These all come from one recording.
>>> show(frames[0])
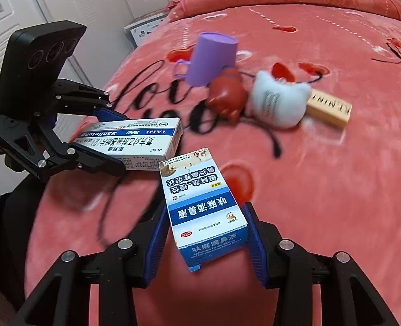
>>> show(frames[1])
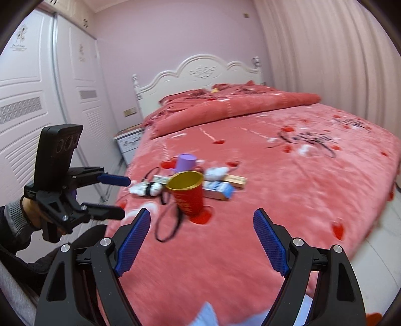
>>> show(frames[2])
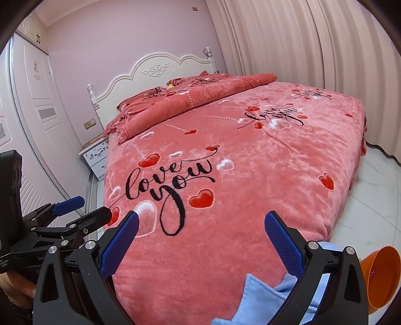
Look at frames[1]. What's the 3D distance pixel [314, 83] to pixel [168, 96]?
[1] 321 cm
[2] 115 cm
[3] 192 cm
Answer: [3] 192 cm
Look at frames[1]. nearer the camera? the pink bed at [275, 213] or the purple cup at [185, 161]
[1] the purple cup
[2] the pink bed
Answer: [2] the pink bed
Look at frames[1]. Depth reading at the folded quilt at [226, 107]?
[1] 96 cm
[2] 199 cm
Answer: [1] 96 cm
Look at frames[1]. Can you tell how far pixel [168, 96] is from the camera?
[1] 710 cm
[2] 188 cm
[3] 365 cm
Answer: [2] 188 cm
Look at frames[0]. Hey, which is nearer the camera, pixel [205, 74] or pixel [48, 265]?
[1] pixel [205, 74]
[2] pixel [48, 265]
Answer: [2] pixel [48, 265]
